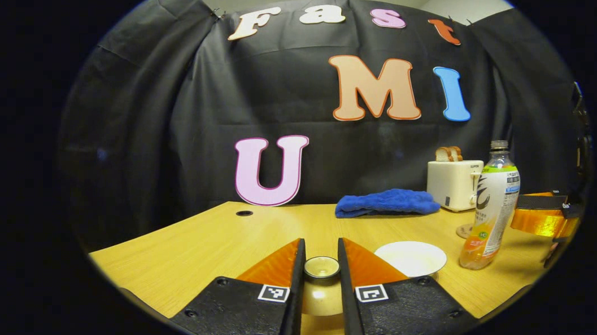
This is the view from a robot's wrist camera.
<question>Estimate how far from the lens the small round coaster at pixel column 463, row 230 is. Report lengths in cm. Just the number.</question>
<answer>23.8</answer>
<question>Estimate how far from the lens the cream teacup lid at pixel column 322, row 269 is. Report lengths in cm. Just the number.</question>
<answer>10.7</answer>
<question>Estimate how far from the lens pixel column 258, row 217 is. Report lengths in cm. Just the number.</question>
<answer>50.6</answer>
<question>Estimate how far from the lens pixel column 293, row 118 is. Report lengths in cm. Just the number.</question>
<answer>67.3</answer>
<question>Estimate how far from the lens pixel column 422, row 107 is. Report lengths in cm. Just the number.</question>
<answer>57.5</answer>
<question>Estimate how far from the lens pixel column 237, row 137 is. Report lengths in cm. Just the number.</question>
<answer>68.3</answer>
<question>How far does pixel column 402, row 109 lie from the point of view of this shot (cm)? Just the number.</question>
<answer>59.6</answer>
